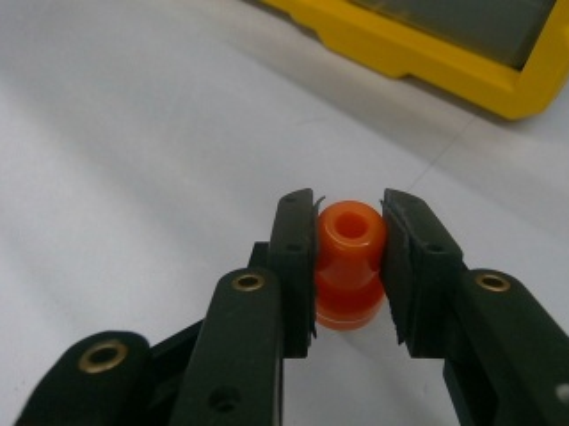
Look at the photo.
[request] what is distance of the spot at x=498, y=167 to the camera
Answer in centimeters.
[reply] About 17.6 centimeters.
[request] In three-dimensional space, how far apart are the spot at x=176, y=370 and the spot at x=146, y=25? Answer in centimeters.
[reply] It's about 25.1 centimeters.
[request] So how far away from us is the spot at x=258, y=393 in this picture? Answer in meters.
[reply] The depth is 0.049 meters.
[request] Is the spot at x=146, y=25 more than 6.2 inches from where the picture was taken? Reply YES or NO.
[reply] YES.
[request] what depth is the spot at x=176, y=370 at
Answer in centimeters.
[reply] About 6.8 centimeters from the camera.
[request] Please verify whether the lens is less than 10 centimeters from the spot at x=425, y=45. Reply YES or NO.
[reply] NO.
